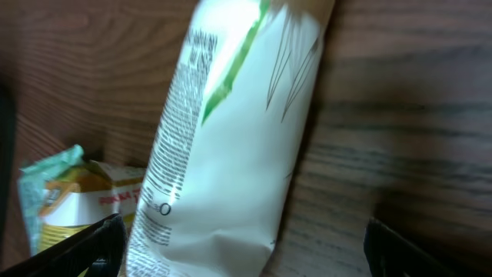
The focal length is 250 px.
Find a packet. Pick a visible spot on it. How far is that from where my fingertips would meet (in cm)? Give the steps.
Where the fingertips would meet: at (243, 228), depth ~ 9.5 cm
Packet: at (229, 134), depth ~ 8.9 cm
Ahead = object depth - fingertip depth = 8.9 - 9.5 = -0.6 cm
Right of the fingertips ~ -0.5 cm
Down from the fingertips ~ -3.6 cm
Distance = sqrt(ahead**2 + right**2 + down**2) = sqrt((-0.6)**2 + (-0.5)**2 + (-3.6)**2) = 3.7 cm
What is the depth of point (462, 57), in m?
0.086
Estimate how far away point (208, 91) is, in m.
0.087
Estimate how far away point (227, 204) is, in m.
0.097
